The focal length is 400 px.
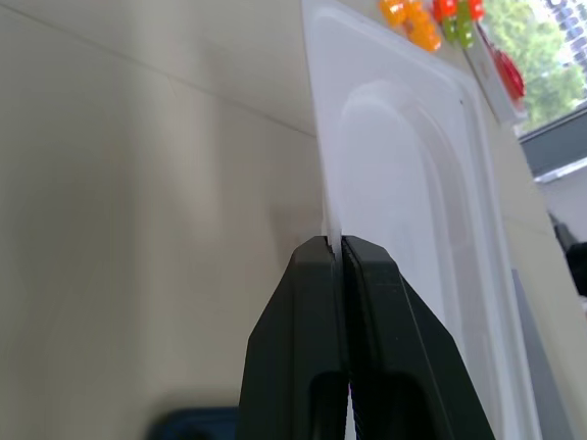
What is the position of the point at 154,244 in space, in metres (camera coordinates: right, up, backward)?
(-0.054, -0.010, -0.156)

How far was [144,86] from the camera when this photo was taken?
7.07 inches

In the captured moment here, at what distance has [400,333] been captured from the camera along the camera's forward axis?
64mm

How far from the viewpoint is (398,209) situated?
0.491ft

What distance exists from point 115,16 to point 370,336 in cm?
18.8

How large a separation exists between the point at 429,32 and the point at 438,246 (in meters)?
0.393

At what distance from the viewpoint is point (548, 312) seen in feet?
1.485

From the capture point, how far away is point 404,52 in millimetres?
165

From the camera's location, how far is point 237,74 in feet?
0.737

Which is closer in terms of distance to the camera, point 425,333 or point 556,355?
point 425,333

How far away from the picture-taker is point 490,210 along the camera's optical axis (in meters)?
0.202

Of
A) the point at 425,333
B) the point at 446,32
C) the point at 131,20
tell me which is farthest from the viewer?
the point at 446,32

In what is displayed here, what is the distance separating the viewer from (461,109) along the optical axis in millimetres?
173

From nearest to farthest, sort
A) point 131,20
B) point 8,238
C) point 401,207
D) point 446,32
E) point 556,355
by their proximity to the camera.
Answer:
point 8,238 < point 401,207 < point 131,20 < point 556,355 < point 446,32

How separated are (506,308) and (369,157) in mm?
104

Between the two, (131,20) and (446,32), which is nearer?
(131,20)

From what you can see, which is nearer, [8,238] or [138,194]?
[8,238]

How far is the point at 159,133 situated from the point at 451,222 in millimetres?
129

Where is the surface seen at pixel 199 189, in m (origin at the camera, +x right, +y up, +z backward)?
(-0.042, 0.014, -0.180)

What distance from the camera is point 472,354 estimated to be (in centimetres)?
15.0

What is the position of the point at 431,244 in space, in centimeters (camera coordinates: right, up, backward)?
(5.2, -0.9, -15.2)

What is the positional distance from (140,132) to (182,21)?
0.079 metres

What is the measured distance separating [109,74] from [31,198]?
0.224 feet
